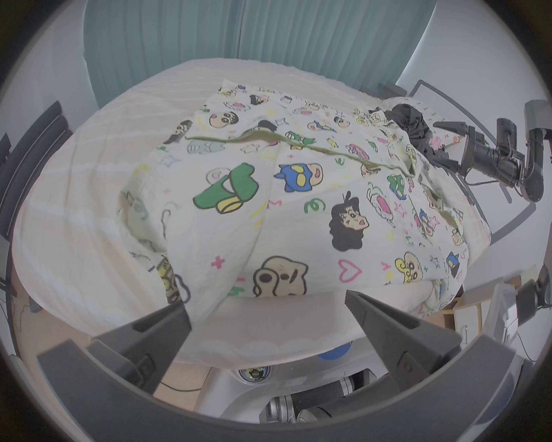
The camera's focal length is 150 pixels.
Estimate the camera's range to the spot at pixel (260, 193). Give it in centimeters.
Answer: 12.6 cm.
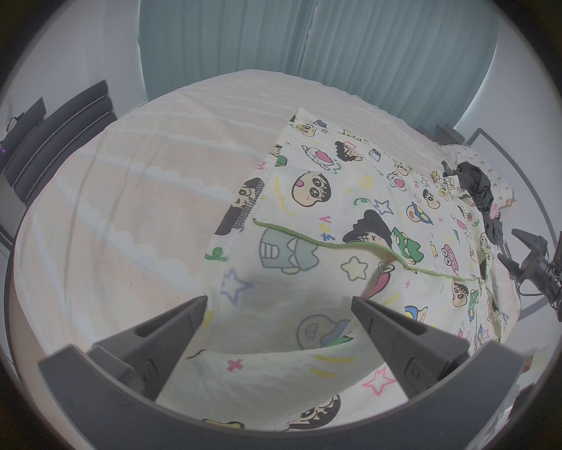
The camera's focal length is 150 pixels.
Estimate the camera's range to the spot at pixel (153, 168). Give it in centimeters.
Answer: 13.3 cm.
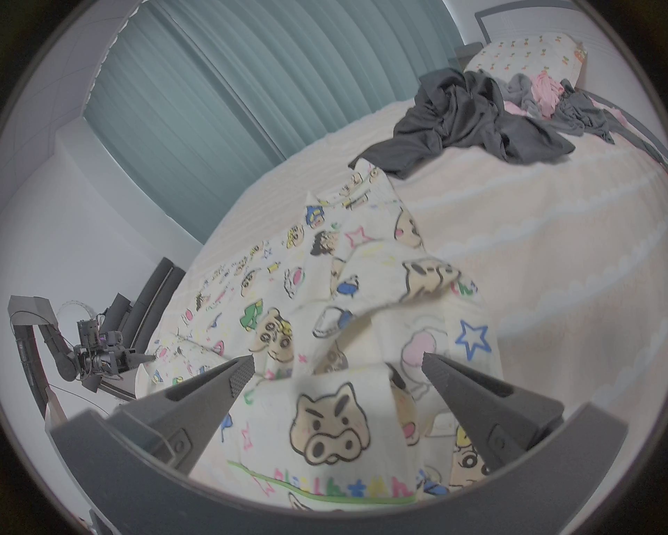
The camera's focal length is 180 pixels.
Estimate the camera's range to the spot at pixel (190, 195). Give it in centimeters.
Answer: 150.2 cm.
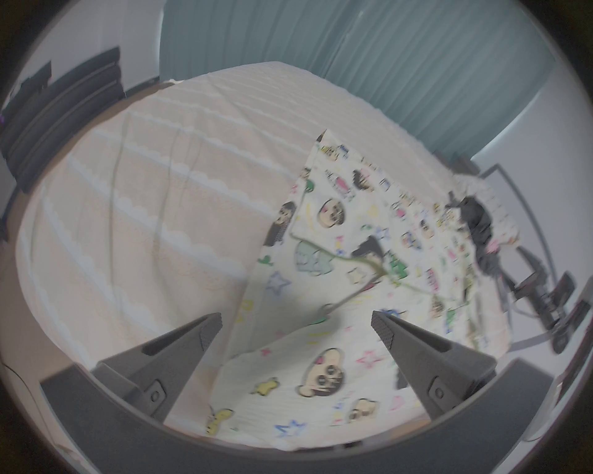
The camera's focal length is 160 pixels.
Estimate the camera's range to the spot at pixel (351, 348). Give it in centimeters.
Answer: 13.1 cm.
